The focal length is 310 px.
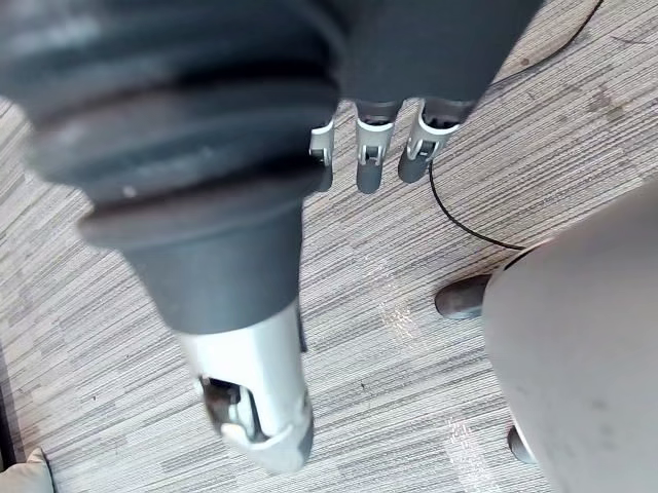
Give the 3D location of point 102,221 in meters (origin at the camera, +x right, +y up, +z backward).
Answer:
(-0.056, 0.009, -0.078)

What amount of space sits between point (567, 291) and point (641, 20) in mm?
692

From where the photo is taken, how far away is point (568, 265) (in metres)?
0.167

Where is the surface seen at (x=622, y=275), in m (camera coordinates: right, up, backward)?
(0.135, -0.008, -0.137)

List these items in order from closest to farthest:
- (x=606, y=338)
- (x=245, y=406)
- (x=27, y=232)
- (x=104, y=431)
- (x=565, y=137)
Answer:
(x=245, y=406) < (x=606, y=338) < (x=565, y=137) < (x=104, y=431) < (x=27, y=232)

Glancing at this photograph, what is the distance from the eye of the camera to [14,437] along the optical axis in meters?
1.056

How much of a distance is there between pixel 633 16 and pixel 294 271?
0.803 m

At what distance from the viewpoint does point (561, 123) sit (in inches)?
21.47

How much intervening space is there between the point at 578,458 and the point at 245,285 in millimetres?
190

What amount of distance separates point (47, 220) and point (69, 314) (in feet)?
1.272

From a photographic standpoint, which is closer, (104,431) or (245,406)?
(245,406)

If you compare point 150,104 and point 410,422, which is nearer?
point 150,104

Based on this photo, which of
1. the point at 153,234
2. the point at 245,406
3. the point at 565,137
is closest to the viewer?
the point at 153,234

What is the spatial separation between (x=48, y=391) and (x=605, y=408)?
55.27 inches

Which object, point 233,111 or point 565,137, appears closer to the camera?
point 233,111

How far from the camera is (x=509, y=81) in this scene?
58.0 cm

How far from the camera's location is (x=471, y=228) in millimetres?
592

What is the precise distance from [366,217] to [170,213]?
612mm

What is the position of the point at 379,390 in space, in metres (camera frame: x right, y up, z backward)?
(0.124, -0.278, -0.644)

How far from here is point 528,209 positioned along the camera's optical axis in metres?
0.559

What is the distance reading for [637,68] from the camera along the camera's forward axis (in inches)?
19.83

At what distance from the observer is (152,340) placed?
0.862m

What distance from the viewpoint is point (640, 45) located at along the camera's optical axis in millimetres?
503
